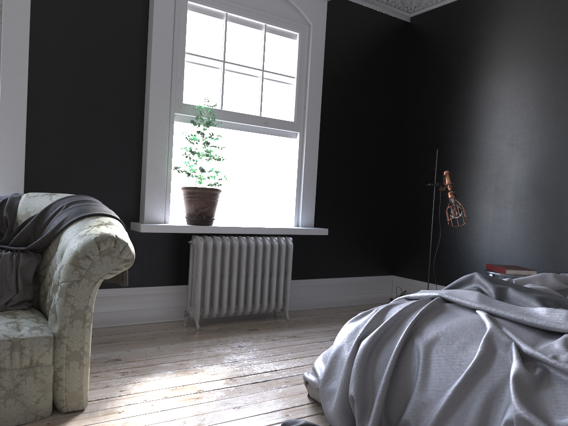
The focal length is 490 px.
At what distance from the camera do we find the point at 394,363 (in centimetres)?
230

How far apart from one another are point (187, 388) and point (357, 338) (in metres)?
1.15

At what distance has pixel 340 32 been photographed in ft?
18.0

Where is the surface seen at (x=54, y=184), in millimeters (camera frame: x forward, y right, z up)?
(3983, -1858, 307)

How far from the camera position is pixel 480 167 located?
5.19 m

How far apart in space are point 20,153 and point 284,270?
100 inches

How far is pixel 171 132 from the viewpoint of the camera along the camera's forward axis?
14.4ft

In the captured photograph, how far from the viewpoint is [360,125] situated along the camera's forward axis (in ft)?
18.8

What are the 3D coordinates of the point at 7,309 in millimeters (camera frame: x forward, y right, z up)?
(2805, -1577, -493)

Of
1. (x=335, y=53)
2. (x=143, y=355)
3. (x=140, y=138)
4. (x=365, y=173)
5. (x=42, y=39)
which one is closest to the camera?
(x=143, y=355)

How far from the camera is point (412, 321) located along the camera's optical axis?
2.43 metres

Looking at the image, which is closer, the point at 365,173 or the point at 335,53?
the point at 335,53

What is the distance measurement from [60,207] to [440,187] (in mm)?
3398

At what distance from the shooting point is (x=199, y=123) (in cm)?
433

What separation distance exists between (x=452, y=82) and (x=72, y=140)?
13.2 ft

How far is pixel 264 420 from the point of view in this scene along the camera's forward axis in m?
2.61

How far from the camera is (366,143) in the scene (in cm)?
580

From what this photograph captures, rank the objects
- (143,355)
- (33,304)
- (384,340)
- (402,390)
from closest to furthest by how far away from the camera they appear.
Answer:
(402,390)
(384,340)
(33,304)
(143,355)

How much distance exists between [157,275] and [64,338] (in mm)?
1983

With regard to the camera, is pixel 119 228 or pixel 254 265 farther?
pixel 254 265

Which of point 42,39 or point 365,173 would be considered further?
point 365,173

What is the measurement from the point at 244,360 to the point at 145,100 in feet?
7.85

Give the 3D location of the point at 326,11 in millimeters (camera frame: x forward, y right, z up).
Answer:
(5180, 447, 2227)
